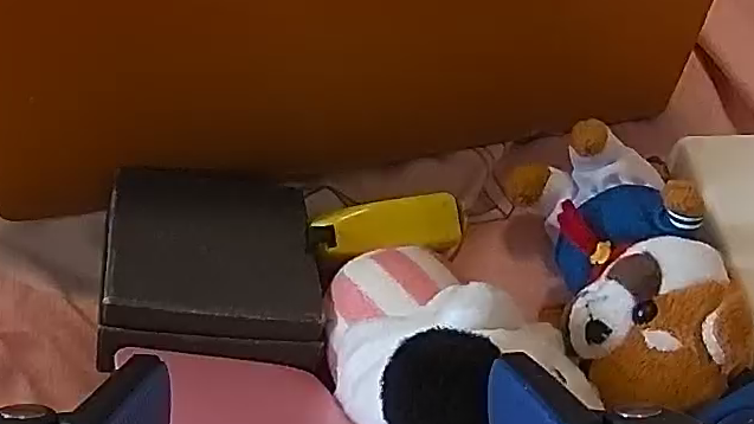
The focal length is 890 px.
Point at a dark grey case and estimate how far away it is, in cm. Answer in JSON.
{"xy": [205, 270], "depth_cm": 28.9}
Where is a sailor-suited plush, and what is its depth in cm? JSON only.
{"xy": [607, 200], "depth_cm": 29.7}
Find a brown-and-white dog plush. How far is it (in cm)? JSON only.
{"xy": [669, 318], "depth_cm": 25.3}
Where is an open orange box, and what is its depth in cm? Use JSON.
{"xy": [326, 12], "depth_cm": 28.7}
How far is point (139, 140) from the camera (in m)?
0.311
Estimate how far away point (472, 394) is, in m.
0.217
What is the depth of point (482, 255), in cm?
33.8
